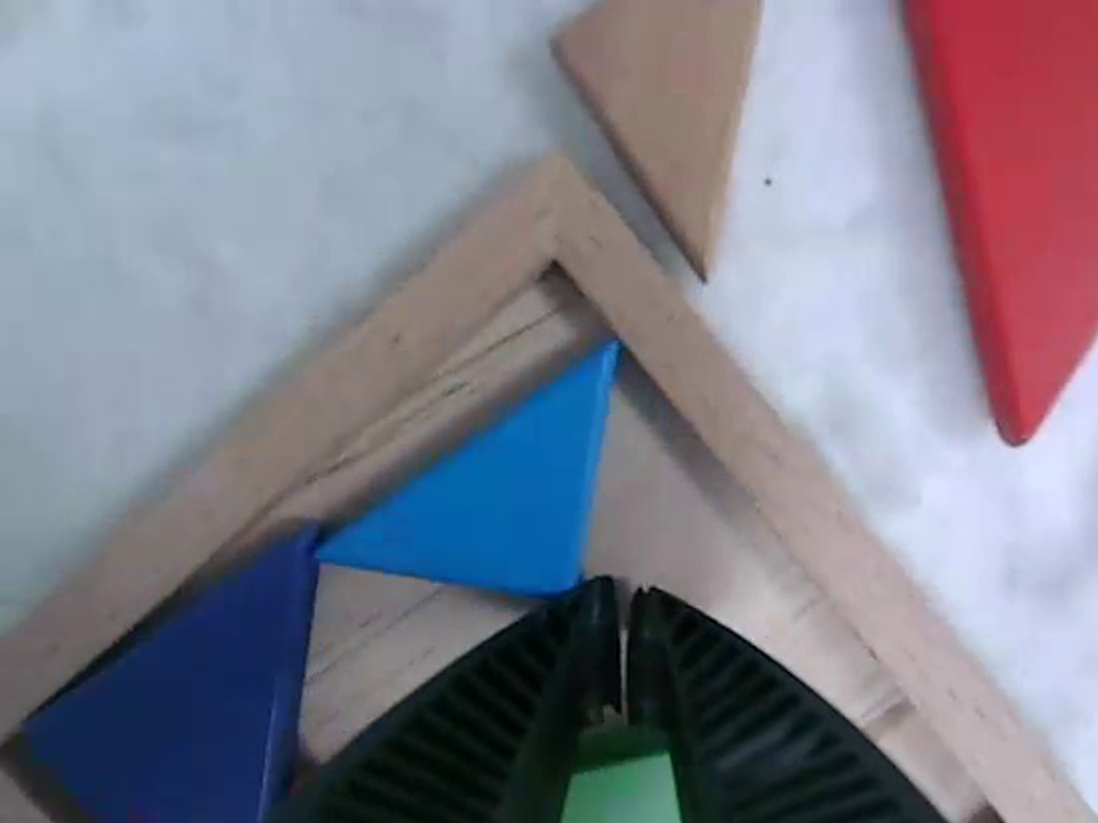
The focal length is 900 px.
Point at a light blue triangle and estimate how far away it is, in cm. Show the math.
Location: (509, 497)
Edges: (463, 445), (564, 588)
Apparent span = sqrt((564 - 463)^2 + (588 - 445)^2) = 175 px
True span ≈ 2.3 cm
Distance = focal length * true span / apparent span = 900 * 2.3 / 175 = 11.8 cm
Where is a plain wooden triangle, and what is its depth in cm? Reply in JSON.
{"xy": [668, 90], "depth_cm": 10.6}
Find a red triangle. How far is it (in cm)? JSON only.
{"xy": [1077, 162], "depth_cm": 11.0}
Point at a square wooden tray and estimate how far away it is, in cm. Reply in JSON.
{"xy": [800, 489], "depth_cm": 12.0}
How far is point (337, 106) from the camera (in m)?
0.110
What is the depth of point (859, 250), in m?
0.117
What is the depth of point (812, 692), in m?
0.101
